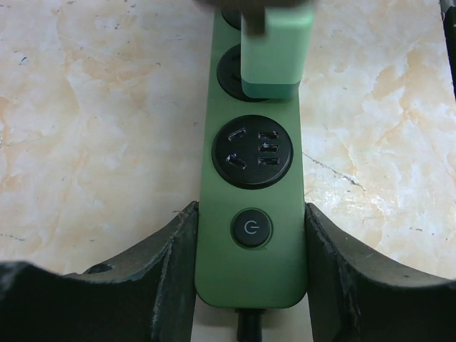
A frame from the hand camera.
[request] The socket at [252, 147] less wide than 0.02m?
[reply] No.
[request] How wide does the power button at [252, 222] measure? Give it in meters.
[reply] 0.016m.
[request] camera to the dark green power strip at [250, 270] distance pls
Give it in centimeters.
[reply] 12.0cm.
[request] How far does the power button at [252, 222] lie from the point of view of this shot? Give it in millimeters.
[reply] 125mm.
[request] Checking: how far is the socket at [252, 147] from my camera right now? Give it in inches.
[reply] 5.3in.
